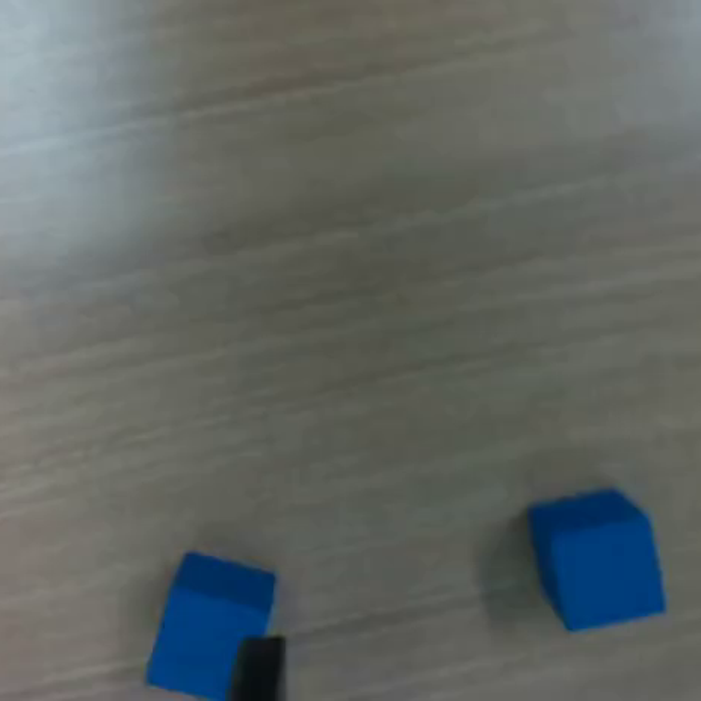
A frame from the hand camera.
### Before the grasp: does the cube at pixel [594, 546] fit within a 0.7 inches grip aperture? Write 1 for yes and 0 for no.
0

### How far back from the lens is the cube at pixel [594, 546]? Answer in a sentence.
From the viewpoint of this photo, the cube at pixel [594, 546] is 8.9 inches away.

